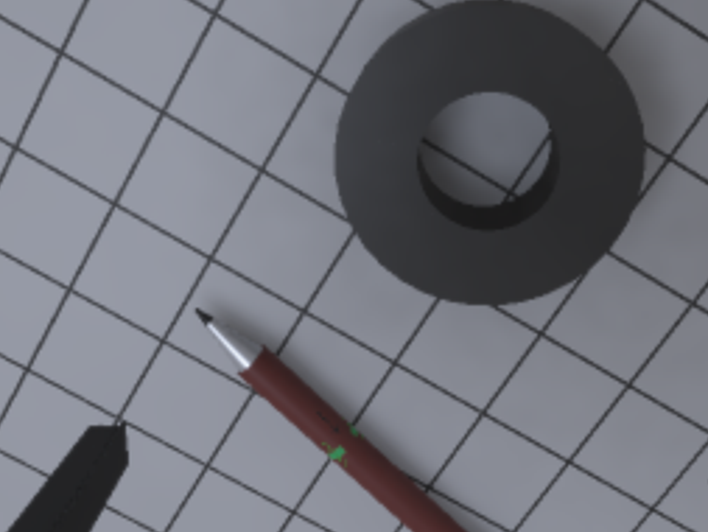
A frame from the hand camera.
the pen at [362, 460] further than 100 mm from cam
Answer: yes
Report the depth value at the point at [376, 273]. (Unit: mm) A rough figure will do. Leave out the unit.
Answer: 224
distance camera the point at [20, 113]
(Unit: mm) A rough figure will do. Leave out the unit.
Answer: 218
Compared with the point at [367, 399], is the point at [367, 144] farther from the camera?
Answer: no
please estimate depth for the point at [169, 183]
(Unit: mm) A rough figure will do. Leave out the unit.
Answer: 221
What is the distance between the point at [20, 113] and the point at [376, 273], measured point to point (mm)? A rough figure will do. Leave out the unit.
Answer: 97
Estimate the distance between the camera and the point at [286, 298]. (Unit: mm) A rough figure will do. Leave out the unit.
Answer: 230
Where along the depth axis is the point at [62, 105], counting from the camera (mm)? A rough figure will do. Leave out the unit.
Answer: 217
